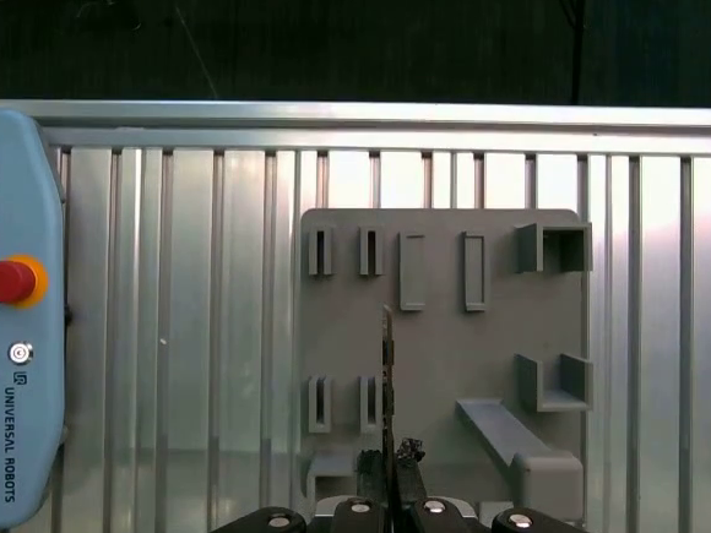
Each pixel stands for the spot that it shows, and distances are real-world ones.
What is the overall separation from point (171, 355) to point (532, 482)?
0.869 ft

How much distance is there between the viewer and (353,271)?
358 mm

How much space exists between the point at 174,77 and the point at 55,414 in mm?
1009

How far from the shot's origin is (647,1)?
118.1cm

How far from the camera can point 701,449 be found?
0.363 metres

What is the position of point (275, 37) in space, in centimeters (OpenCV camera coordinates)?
(-19.2, -54.8, 115.7)

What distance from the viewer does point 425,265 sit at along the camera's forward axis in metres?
0.357

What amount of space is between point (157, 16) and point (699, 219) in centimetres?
121.7

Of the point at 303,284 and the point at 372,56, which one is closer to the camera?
the point at 303,284

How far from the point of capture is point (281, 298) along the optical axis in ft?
1.197

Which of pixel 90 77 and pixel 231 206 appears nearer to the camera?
pixel 231 206

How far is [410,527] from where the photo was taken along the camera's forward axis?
4.42 inches

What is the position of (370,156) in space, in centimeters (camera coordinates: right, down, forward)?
(1.2, -8.4, 37.0)

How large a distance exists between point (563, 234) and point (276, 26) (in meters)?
1.040

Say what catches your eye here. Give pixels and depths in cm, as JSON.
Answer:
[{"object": "grey moulded plastic tray", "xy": [443, 336], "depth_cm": 35.7}]

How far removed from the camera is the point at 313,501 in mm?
318

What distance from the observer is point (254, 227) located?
0.366 meters

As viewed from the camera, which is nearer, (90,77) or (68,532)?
(68,532)
